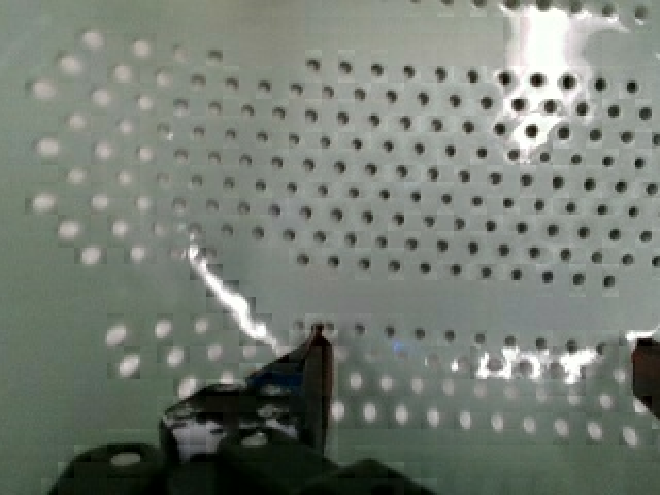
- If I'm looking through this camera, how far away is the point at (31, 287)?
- Estimated at 18.7 cm.
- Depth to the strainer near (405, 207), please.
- That's 18.1 cm.
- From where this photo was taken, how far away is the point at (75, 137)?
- The camera is 18.4 cm from the point at (75, 137).
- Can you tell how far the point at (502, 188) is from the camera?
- It's about 18.0 cm away.
